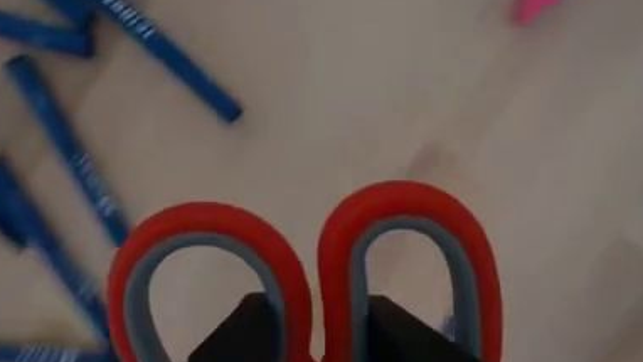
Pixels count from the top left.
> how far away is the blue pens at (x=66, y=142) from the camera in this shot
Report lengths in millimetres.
184 mm
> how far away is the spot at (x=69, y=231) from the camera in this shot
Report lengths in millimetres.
194 mm
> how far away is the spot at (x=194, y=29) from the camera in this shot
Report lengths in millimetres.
190 mm
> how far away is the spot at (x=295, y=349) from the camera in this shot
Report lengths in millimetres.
96 mm
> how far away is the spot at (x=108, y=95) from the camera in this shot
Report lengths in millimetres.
188 mm
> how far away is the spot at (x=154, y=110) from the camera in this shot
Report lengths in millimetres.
192 mm
